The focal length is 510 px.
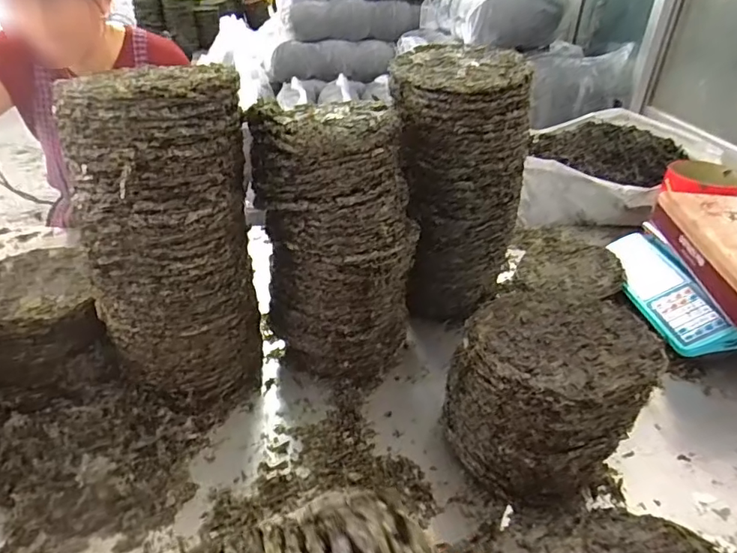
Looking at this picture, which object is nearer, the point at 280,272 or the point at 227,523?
the point at 227,523

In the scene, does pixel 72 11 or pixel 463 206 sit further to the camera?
pixel 72 11

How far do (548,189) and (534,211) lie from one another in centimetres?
6.9

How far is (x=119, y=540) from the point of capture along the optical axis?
559 mm

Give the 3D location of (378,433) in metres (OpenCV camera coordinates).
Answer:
(0.014, 0.218, 0.711)

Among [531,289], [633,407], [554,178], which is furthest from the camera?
[554,178]

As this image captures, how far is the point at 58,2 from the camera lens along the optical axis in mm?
886

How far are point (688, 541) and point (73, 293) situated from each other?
2.549 feet

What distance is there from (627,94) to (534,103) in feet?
1.333

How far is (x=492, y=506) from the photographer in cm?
62.5

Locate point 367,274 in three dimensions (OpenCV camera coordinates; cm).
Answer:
(-0.2, -0.3, 67.3)

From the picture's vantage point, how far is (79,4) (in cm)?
91.8

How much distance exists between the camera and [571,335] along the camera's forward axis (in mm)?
592

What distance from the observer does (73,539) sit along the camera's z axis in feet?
1.832

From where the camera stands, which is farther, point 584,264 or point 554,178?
point 554,178

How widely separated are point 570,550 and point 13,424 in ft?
2.158

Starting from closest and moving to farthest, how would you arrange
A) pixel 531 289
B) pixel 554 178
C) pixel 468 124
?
1. pixel 468 124
2. pixel 531 289
3. pixel 554 178

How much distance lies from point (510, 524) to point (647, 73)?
6.427ft

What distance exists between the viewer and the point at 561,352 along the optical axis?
1.835ft

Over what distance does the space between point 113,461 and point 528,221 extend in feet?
3.859

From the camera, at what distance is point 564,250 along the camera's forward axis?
1137mm

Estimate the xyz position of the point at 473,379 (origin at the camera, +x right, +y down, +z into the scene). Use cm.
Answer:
(12.0, 11.7, 58.4)

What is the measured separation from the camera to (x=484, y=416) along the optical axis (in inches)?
22.76
